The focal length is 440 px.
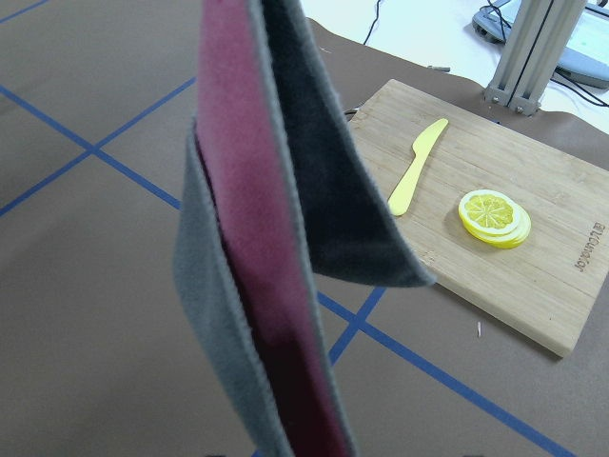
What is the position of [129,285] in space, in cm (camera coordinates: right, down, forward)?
(-17.5, 5.8, 43.7)

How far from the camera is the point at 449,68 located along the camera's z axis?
759mm

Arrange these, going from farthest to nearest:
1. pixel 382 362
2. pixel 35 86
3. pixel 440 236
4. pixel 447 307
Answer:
pixel 35 86, pixel 440 236, pixel 447 307, pixel 382 362

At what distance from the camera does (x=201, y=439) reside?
35.1 cm

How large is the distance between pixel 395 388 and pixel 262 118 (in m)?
0.325

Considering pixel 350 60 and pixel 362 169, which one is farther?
pixel 350 60

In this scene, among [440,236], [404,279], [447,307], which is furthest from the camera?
[440,236]

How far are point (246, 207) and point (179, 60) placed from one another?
2.082ft

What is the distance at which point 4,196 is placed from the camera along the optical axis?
0.513 m

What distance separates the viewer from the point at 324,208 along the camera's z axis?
0.474 ft

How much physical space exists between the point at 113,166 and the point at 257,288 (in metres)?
0.481

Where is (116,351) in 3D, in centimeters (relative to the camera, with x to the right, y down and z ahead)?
(-17.0, 11.2, 39.6)

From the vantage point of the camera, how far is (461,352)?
390 millimetres

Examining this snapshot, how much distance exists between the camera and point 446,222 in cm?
45.7

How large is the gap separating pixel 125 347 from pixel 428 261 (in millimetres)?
295

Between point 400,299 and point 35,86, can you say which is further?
point 35,86

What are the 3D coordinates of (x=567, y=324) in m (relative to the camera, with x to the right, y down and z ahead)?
(0.232, 0.086, 0.389)

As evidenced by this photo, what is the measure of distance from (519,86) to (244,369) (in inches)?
22.06

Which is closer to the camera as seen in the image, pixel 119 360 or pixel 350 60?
pixel 119 360

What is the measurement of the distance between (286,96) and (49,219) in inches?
18.48

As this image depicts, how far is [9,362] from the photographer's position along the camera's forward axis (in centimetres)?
39.2

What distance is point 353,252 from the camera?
0.152 m

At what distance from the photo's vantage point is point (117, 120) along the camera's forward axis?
59.0 centimetres
